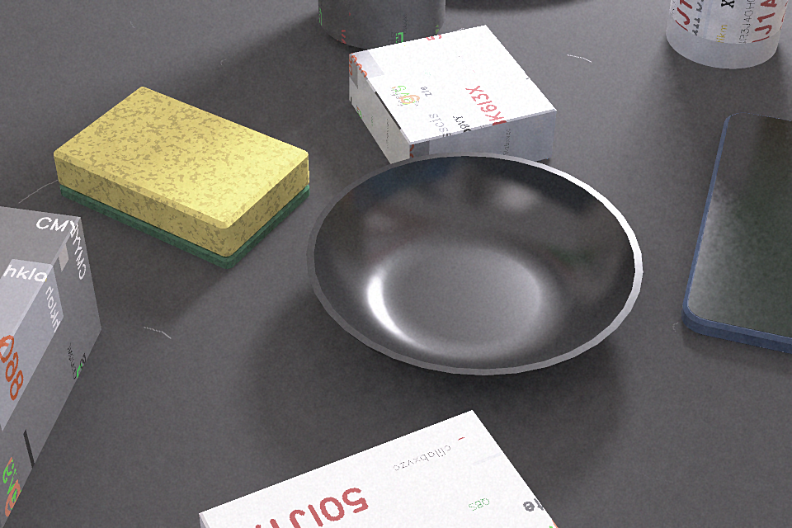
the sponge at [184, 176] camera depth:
23.0 inches.
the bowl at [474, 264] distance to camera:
22.7 inches.
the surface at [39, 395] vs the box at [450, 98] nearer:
The surface at [39, 395].
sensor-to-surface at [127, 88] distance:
26.6 inches.
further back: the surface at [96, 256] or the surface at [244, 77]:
The surface at [244, 77].
